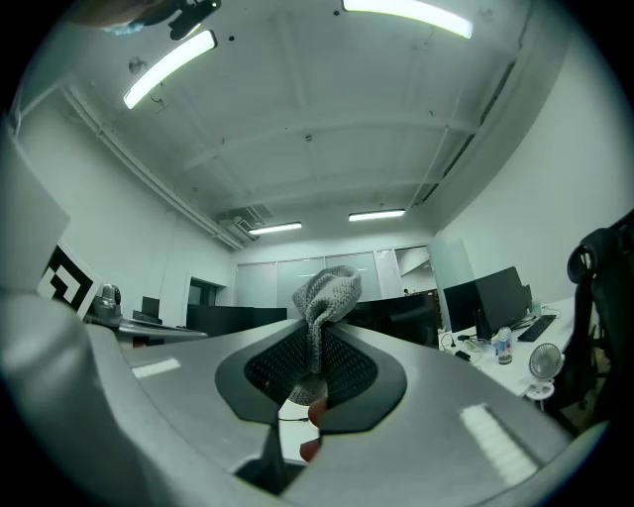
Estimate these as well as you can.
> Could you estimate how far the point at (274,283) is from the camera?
3.43 m.
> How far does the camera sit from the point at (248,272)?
3.64 m.
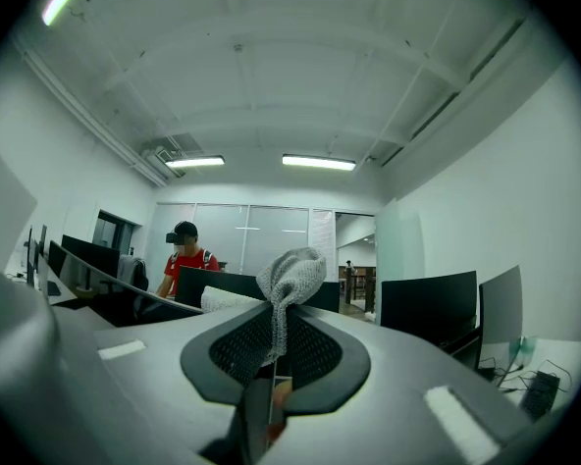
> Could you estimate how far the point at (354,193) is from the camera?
2.96 m.
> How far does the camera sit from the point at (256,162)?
2.99 m.
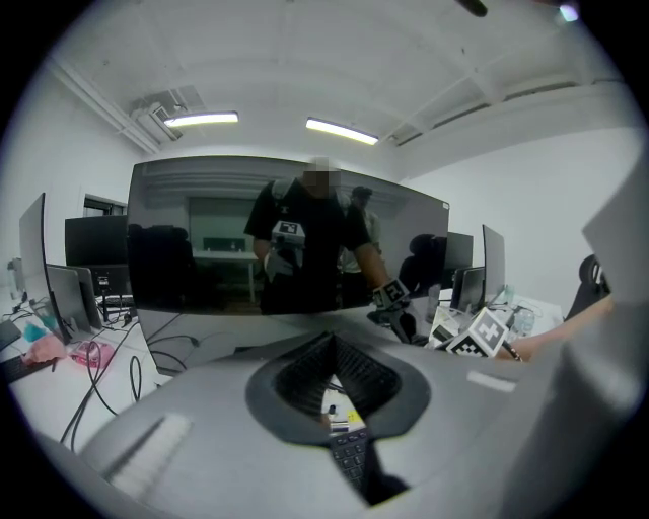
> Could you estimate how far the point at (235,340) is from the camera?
0.20 m.
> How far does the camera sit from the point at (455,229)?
1.95 m.
